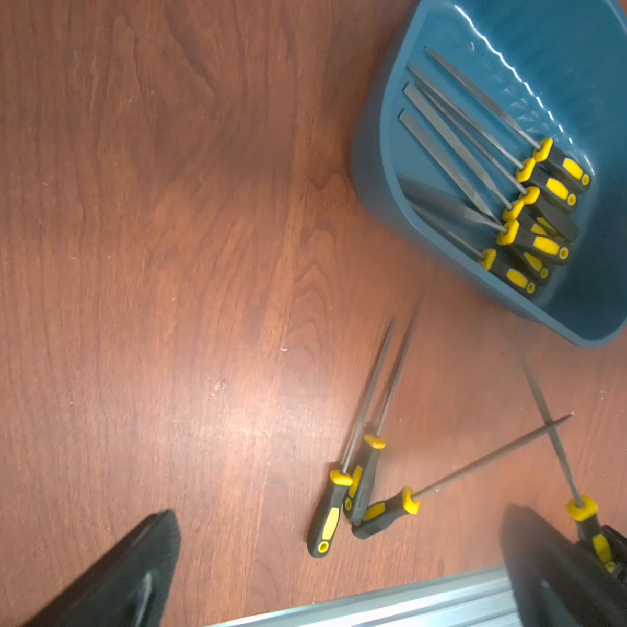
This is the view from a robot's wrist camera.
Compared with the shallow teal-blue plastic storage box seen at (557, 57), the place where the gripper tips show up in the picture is lower.
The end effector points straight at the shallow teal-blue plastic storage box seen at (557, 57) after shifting 14.2 cm right and 12.8 cm up.
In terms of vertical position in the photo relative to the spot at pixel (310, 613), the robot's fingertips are further up.
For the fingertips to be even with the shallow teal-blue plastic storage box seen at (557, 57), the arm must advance 21.9 cm.
